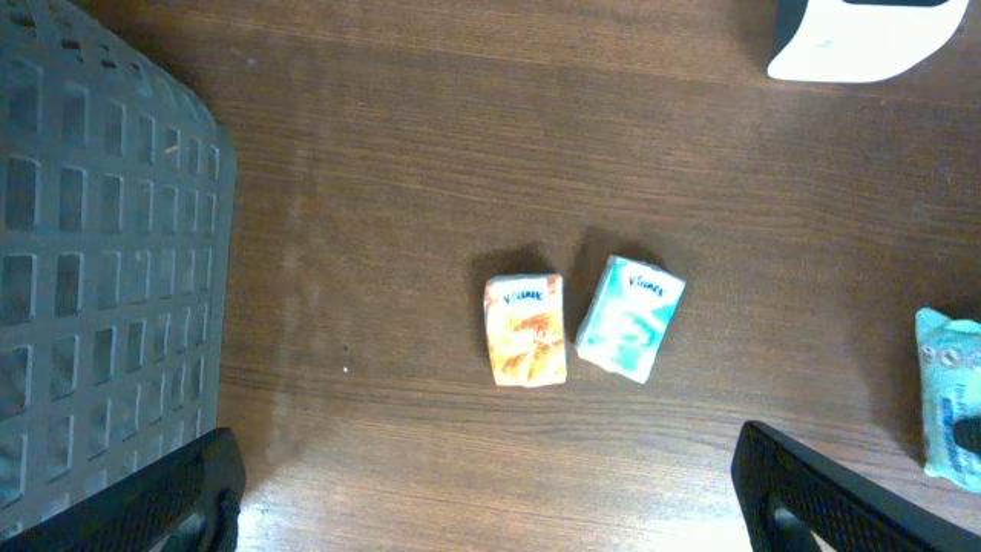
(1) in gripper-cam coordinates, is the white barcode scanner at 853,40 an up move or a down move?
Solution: Up
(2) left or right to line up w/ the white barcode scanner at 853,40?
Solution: Right
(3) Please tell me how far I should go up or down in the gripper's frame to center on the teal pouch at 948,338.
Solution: Down by 11.6 centimetres
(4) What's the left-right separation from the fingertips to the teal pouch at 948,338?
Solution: Right by 31.7 centimetres
